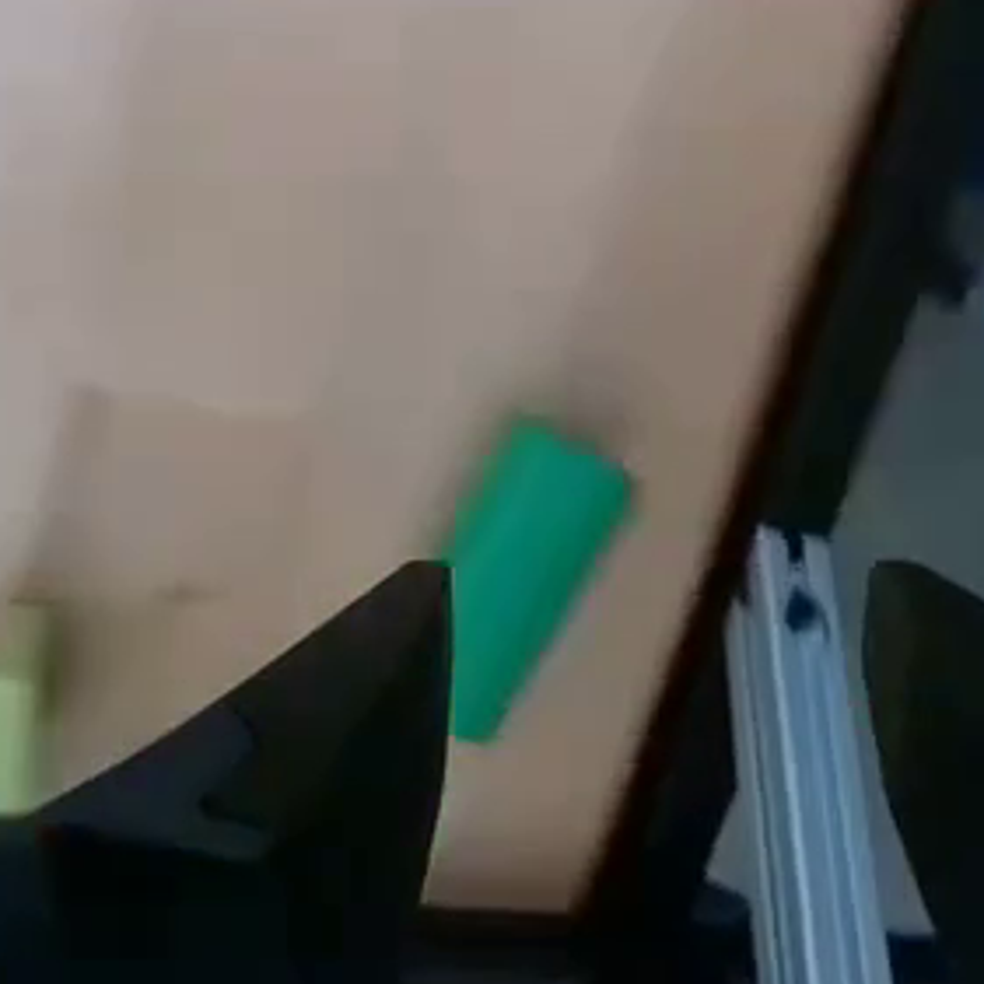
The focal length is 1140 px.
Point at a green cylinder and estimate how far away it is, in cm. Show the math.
Location: (548, 506)
Opposite edges: (448, 547), (562, 615)
Size in the image = √((562 − 448)² + (615 − 547)²) = 133 px
Actual size ≈ 2.6 cm
Distance = focal length × actual size / size in the image = 1140 × 2.6 / 133 = 22.3 cm
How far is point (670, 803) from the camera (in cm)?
27.8
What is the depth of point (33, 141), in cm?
19.7
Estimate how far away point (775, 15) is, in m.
0.227
